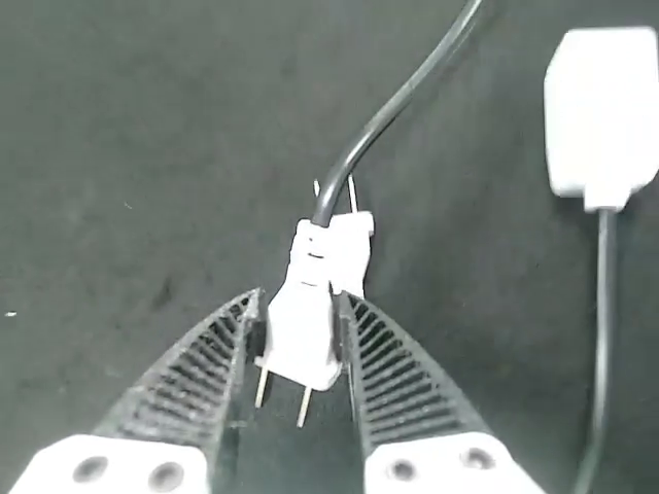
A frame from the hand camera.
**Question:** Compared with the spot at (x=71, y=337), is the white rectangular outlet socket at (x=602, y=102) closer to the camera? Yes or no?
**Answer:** Yes

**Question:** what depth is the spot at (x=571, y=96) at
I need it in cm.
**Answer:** Roughly 15.8 cm

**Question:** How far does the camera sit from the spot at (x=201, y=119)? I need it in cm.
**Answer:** Roughly 19.8 cm

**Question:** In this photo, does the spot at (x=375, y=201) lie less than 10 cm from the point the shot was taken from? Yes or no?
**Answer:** No

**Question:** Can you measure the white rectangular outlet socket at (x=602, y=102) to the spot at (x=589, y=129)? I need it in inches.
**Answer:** Roughly 0.4 in

